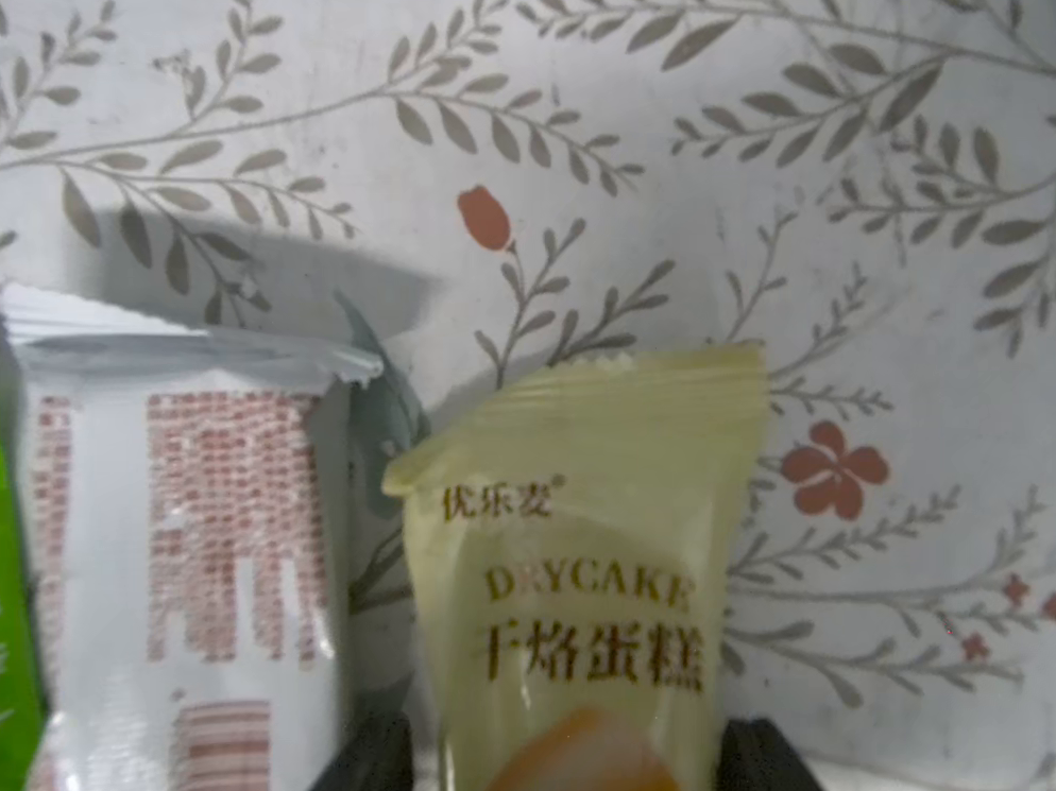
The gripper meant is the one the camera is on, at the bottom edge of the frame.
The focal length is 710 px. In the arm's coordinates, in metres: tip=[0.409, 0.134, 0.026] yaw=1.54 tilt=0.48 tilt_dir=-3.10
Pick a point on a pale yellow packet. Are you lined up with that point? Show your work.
Pale yellow packet: pixel (578, 563)
Spot straight below the gripper: (578, 756)
Gap right in the picture ~ 0.000 m
Gap up in the picture ~ 0.025 m
Picture right, in the arm's axes = (cos(yaw), sin(yaw)) = (cos(1.54), sin(1.54)) = (0.031, 1.000)
Picture up, in the arm's axes = (-sin(yaw), cos(yaw)) = (-1.000, 0.031)
Move = gap right * picture right + gap up * picture up = 0.000 * (0.031, 1.000) + 0.025 * (-1.000, 0.031) = (-0.025, 0.001) m
New position = tip + move = (0.409, 0.134) + (-0.025, 0.001) = (0.384, 0.135) m
Length of the move = sqrt((-0.025)**2 + 0.001**2) = 0.025 m
Lined up (within 0.02 m)? 0.025 >= 0.02, so no
